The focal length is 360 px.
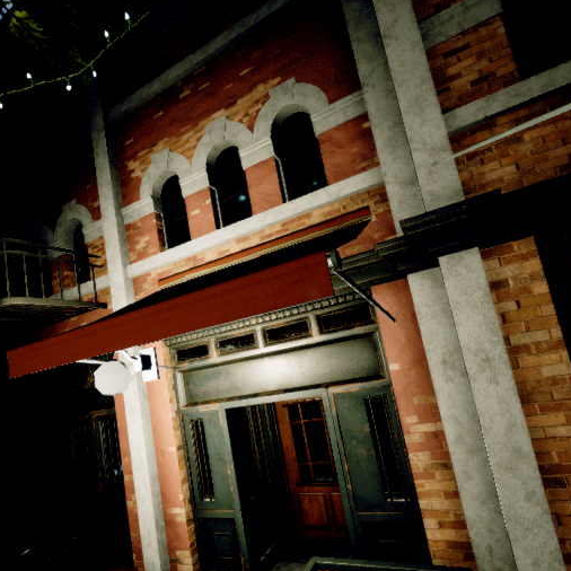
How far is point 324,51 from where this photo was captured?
431 centimetres

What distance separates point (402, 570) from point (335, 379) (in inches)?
71.2

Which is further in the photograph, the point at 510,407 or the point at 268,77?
the point at 268,77

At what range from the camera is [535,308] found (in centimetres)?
278

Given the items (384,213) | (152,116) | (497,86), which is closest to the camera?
(497,86)

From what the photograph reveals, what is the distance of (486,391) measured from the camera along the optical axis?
2705mm

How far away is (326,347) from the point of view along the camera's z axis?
4115 millimetres

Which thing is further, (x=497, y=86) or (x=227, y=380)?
(x=227, y=380)

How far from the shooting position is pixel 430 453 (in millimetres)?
3351

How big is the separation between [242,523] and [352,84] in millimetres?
5237

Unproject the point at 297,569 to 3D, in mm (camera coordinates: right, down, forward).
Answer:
(148, 3740, 4486)

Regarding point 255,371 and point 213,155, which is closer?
point 255,371

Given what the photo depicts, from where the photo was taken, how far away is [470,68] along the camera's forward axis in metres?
3.19

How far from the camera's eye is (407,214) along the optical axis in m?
3.55

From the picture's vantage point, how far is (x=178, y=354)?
499cm

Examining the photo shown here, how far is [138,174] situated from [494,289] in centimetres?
489

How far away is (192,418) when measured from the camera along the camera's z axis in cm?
477

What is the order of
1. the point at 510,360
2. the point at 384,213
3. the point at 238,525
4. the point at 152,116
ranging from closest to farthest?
the point at 510,360 < the point at 384,213 < the point at 238,525 < the point at 152,116

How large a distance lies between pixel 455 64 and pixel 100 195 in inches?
190

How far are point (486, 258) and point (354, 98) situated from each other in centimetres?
227

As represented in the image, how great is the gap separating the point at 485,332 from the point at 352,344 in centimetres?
149

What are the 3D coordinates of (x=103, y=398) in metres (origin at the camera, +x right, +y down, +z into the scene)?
(-2.92, 1.82, 5.58)

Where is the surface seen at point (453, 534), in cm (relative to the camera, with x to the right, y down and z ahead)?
(153, 229, 319)
